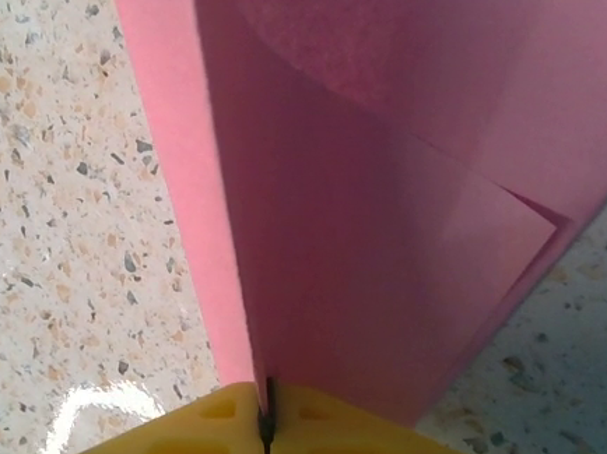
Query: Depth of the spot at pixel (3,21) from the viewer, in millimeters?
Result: approx. 117 millimeters
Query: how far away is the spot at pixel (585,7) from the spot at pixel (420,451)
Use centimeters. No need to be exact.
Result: approx. 6 centimeters
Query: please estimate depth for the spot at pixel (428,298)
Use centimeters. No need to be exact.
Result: approx. 9 centimeters
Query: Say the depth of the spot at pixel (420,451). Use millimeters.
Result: approx. 69 millimeters
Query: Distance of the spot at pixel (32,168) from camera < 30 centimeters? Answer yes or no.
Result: yes
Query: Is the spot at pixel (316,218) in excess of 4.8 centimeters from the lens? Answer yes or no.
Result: yes
